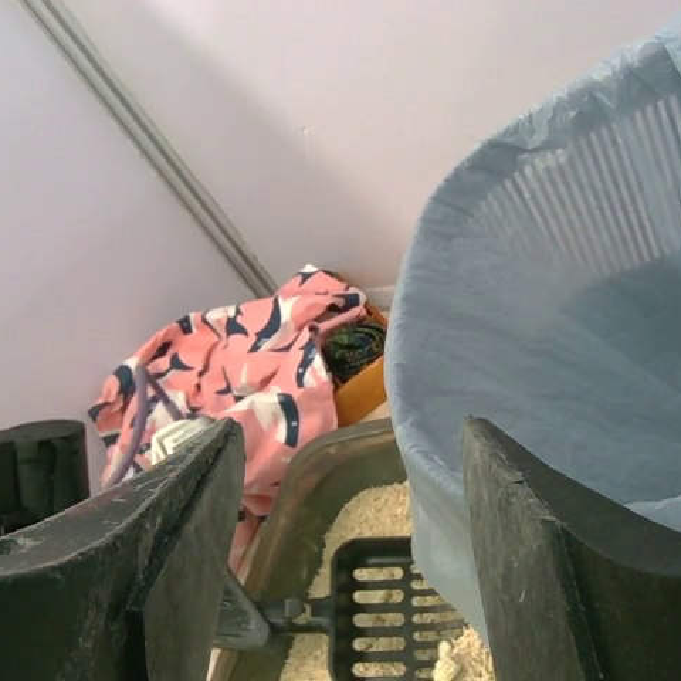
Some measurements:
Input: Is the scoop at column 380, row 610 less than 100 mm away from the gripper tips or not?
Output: no
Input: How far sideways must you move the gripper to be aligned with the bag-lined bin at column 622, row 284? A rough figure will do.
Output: right: 5 in
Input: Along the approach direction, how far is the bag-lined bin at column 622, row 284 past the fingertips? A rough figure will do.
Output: 6 in
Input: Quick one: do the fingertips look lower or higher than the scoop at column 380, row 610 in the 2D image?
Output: higher
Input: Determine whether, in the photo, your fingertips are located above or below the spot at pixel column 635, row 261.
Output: below
